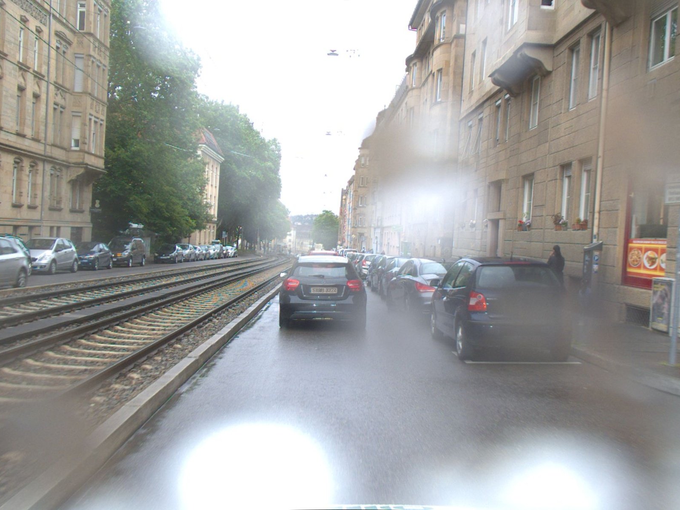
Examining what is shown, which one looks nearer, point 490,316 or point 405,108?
point 490,316

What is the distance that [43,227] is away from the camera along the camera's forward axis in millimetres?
39865

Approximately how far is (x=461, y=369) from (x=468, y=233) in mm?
23010

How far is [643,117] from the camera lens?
1497 cm

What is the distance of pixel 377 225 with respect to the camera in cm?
7755

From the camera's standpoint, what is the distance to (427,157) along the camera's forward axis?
4644 centimetres

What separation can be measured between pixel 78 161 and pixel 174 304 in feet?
95.6

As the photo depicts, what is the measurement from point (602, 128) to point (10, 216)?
3027 cm

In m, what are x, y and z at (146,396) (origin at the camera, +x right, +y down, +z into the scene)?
(-1.80, 1.26, 6.41)

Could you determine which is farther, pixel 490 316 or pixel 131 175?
pixel 131 175

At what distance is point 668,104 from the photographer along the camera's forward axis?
1377 centimetres

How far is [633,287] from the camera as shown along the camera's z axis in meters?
14.9

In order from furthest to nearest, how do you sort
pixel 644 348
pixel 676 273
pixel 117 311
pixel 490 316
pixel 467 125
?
pixel 467 125, pixel 117 311, pixel 676 273, pixel 644 348, pixel 490 316

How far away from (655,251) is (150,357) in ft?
34.5

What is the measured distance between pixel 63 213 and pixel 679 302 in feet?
127

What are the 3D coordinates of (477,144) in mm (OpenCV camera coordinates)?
(6283, -4806, 31353)

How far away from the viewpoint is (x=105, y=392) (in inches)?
285

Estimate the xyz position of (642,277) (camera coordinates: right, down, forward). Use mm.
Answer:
(6610, 473, 14937)

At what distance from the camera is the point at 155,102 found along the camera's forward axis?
58.9 metres

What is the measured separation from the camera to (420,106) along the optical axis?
51.4 meters

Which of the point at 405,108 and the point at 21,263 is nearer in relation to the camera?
the point at 21,263

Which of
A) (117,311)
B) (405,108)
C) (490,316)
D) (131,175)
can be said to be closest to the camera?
(490,316)

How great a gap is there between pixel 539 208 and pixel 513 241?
9.70 feet
